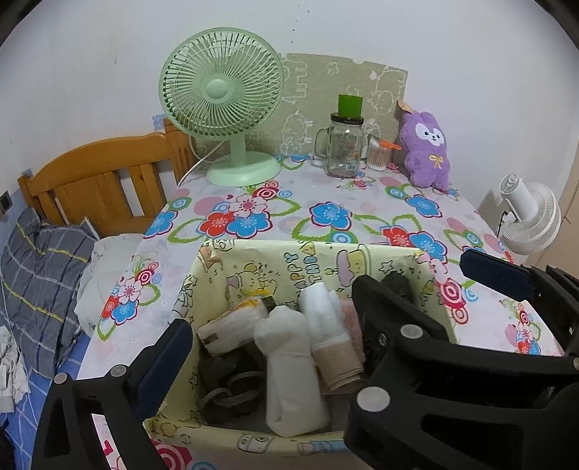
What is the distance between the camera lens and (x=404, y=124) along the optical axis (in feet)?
1.70

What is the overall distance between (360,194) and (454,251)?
21.5 cm

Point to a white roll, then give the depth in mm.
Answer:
(289, 370), 126 mm

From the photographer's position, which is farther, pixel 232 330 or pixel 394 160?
pixel 394 160

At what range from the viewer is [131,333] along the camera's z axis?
0.22m

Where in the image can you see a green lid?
(350,106)

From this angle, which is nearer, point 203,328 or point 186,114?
point 203,328

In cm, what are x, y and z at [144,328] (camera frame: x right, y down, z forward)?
(-17.1, 10.6, 22.5)

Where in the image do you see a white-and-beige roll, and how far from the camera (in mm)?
(330, 331), 169 mm

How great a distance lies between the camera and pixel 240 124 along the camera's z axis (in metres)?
0.38

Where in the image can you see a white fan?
(528, 215)

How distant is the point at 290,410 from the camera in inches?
4.36

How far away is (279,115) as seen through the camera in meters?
0.56

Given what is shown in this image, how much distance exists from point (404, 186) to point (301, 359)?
494mm

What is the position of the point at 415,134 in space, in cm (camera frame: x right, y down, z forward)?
(31.1, -25.6, 49.2)

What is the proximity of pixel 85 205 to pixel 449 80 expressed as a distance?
4.146ft

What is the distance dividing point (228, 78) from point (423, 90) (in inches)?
20.37

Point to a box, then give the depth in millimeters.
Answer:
(285, 260), 198 millimeters

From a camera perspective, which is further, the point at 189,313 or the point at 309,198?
the point at 309,198

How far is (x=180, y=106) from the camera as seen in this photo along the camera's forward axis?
33.5 centimetres

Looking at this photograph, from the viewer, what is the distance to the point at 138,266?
30.1cm

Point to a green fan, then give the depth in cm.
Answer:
(227, 100), 33.2 cm

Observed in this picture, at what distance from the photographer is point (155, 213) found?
0.69 m
